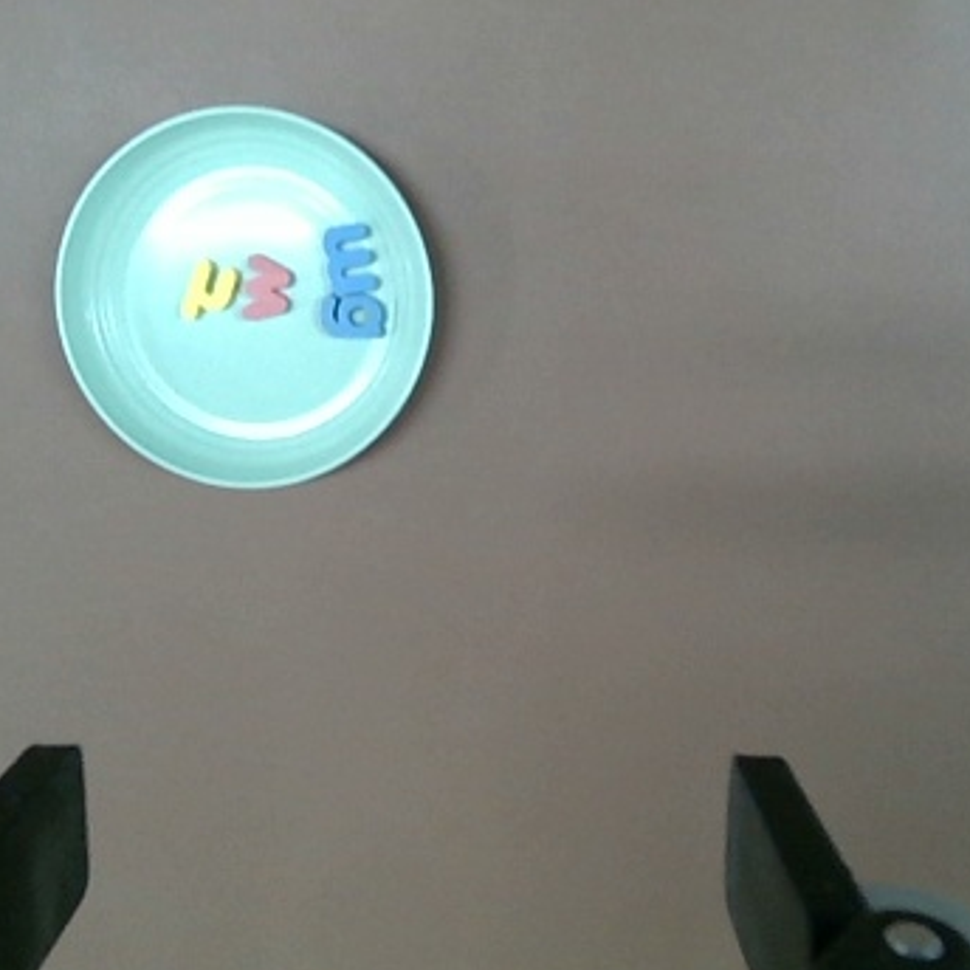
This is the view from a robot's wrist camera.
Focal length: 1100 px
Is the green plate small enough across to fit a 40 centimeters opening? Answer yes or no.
yes
